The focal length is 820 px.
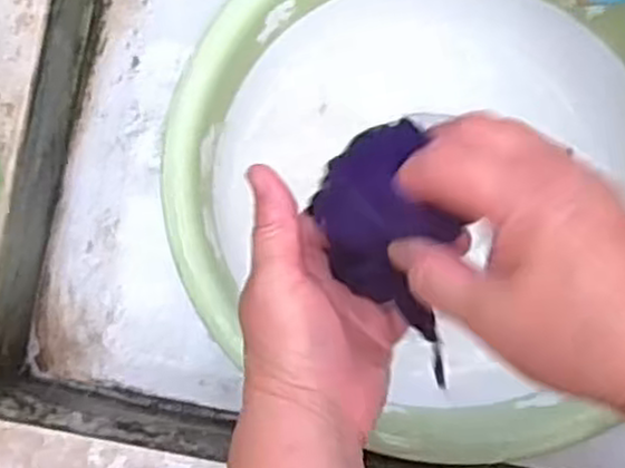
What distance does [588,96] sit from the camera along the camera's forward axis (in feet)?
2.128

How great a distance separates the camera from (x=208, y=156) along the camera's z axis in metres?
0.561

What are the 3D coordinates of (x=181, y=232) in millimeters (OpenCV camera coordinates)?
(-87, -1, 535)

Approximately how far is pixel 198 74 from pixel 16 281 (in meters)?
0.204

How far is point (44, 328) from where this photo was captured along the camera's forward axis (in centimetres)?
62.8

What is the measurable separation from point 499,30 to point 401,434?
31.7cm

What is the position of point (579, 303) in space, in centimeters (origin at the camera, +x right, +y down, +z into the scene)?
(8.8, 2.4, 29.1)

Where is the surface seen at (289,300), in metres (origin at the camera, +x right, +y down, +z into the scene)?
(-0.011, 0.029, 0.357)

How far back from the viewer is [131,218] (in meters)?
0.652

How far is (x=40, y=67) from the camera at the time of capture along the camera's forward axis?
0.553m

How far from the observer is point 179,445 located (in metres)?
0.517

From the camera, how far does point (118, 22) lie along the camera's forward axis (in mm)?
673

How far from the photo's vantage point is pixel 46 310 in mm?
631

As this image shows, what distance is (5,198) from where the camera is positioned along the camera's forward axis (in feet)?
1.750

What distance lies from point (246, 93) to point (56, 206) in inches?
7.09
